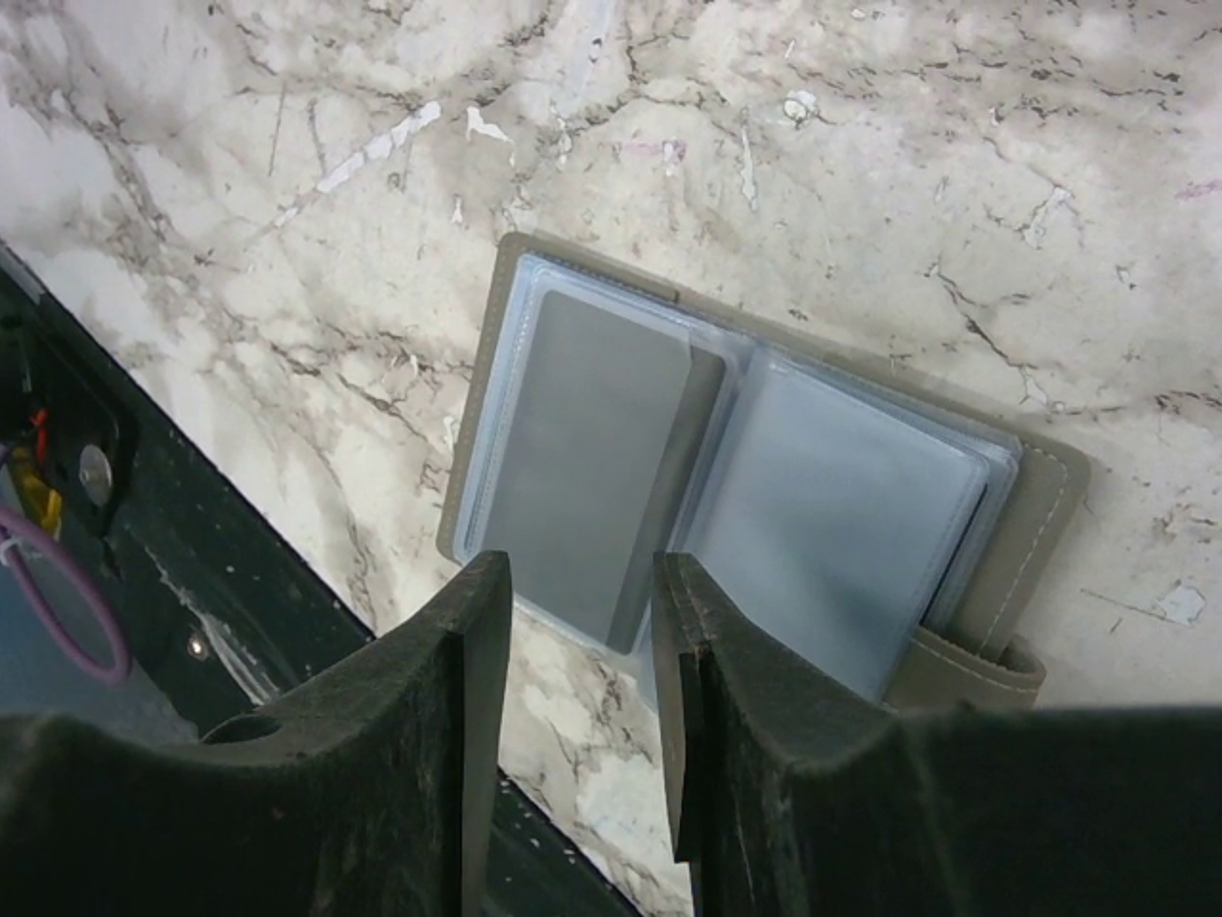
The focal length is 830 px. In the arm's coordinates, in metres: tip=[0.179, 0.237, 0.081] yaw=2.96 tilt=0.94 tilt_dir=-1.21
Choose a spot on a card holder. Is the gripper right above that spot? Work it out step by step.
Card holder: at (646, 476)
Going straight down, the gripper lands at: (722, 521)
Error right in the image ≈ -0.024 m
Error up in the image ≈ 0.008 m
Image right, in the arm's axes = (cos(yaw), sin(yaw)) = (cos(2.96), sin(2.96)) = (-0.984, 0.181)
Image up, in the arm's axes = (-sin(yaw), cos(yaw)) = (-0.181, -0.984)
Move = error right × image right + error up × image up = -0.024 × (-0.984, 0.181) + 0.008 × (-0.181, -0.984) = (0.022, -0.012) m
Goal = tip + move = (0.179, 0.237) + (0.022, -0.012) = (0.201, 0.225) m
Distance to move = √(0.022² + (-0.012)²) = 0.025 m
Lined up (within 0.02 m)? 0.025 ≥ 0.02, so no
